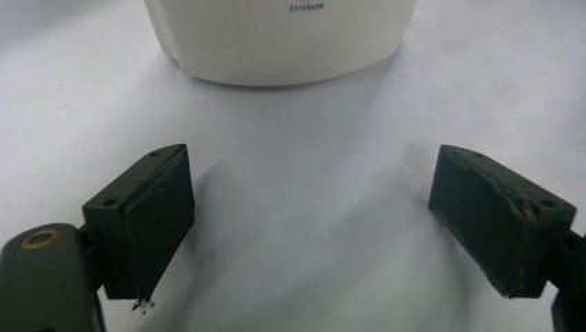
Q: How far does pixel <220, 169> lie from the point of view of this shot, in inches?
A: It's roughly 4.2 in from the lens.
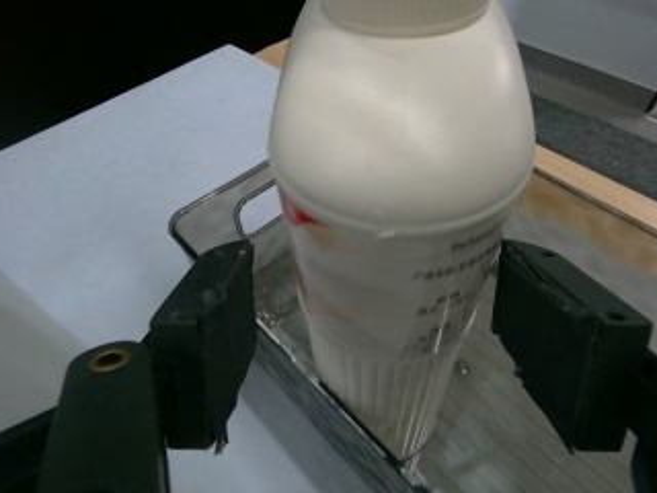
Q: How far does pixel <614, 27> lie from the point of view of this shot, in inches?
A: It's roughly 50.6 in from the lens.
